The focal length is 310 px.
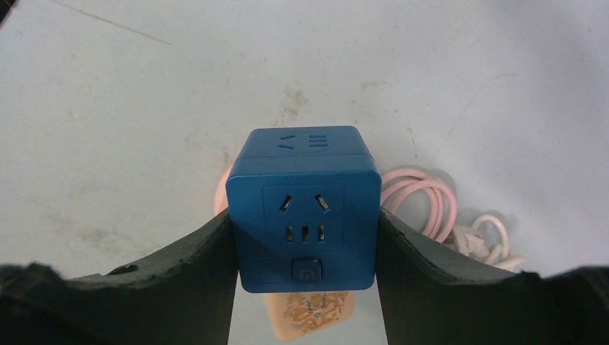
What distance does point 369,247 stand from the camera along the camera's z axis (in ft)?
0.417

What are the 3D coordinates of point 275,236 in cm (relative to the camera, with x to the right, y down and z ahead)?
(-1.3, 2.5, 12.3)

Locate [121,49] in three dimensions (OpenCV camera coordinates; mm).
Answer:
(-119, -79, 196)

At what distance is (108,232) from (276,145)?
17.2cm

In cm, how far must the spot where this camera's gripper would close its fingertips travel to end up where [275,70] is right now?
12.5

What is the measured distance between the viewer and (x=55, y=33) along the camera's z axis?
183mm

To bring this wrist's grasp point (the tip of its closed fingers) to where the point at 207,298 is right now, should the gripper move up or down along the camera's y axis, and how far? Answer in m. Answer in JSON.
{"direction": "down", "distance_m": 0.021}

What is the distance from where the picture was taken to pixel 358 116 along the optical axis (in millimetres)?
261

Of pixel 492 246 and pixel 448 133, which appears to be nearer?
pixel 448 133

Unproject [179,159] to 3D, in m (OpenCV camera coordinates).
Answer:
(-0.094, -0.010, 0.228)

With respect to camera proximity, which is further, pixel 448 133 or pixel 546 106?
pixel 546 106

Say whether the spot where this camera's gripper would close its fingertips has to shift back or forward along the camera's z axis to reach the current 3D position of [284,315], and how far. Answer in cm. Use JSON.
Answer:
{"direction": "forward", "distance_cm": 4.1}

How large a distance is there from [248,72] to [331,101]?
0.068 m

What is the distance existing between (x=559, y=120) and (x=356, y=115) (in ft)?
0.811

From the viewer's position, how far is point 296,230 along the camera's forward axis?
122 mm

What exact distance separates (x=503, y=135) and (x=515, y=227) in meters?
0.127

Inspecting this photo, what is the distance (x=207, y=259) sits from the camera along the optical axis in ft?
0.315

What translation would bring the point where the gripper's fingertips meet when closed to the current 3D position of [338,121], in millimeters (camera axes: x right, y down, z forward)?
(27, -60, 107)

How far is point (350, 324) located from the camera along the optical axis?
13.19 inches

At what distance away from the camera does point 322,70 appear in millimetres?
239

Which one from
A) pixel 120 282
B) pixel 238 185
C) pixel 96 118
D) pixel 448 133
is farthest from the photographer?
pixel 448 133

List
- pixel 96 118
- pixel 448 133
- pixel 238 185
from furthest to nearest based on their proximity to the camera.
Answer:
pixel 448 133
pixel 96 118
pixel 238 185

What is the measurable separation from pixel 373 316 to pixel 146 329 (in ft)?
1.069

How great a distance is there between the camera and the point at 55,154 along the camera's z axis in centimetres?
20.3

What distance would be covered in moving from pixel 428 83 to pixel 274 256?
0.219 metres

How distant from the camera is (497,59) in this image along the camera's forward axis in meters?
0.286
